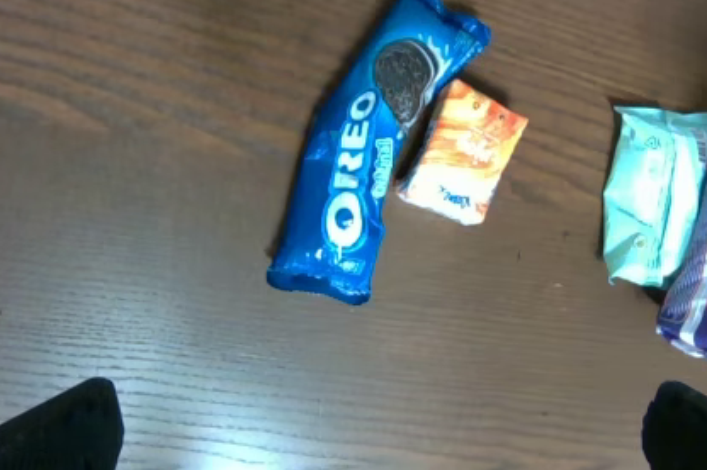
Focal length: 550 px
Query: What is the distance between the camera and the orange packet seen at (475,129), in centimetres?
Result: The camera is 31.4 centimetres from the orange packet seen at (475,129).
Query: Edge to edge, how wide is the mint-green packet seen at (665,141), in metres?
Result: About 0.059 metres, judging by the image.
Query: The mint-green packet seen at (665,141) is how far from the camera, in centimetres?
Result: The mint-green packet seen at (665,141) sits about 35.5 centimetres away.
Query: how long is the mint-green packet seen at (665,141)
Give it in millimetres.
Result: Roughly 120 millimetres.
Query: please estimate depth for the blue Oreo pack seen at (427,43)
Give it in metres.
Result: I'd estimate 0.302 metres.
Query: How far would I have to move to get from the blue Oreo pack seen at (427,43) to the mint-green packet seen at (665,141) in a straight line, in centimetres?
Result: ~17.3 centimetres
